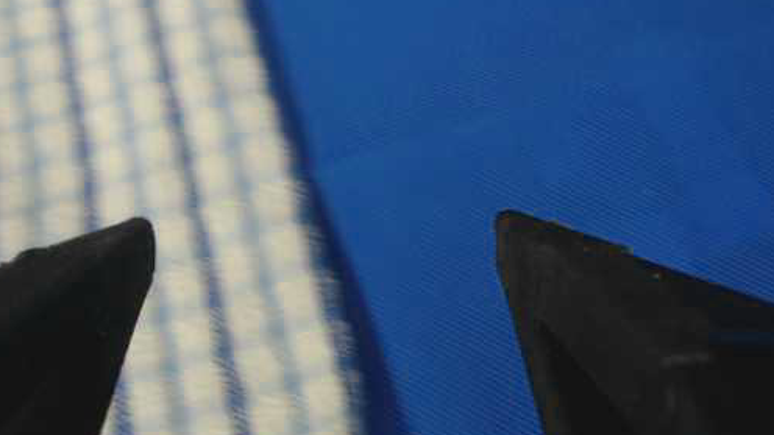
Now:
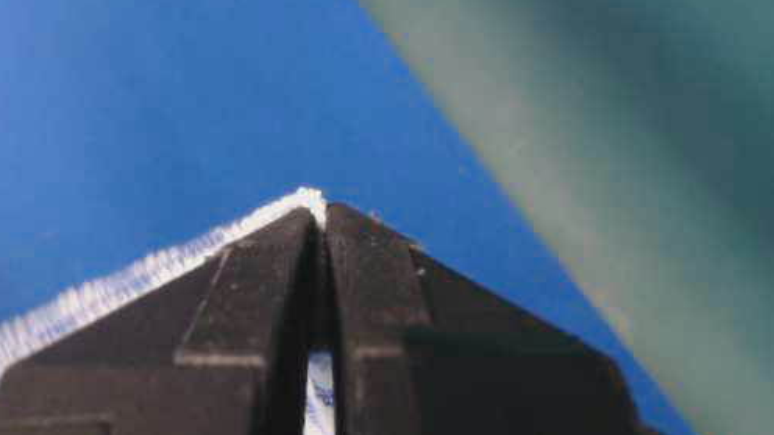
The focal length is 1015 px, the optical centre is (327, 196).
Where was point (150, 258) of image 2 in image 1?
out of view
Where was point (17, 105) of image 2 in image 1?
out of view
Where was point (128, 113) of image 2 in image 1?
out of view
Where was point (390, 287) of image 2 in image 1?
on the gripper
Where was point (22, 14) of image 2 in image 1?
out of view
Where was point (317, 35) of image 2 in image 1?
out of view
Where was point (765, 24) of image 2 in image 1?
out of view
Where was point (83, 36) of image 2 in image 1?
out of view
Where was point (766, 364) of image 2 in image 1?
out of view
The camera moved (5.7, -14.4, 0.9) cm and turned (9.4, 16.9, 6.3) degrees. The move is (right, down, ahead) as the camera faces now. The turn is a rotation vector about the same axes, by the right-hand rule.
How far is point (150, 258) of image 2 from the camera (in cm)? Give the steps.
Match in image 1: out of view, so can't triangulate
Depth ≈ 34.9 cm
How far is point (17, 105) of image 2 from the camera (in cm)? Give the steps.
Match in image 1: out of view, so can't triangulate
Depth ≈ 38.2 cm
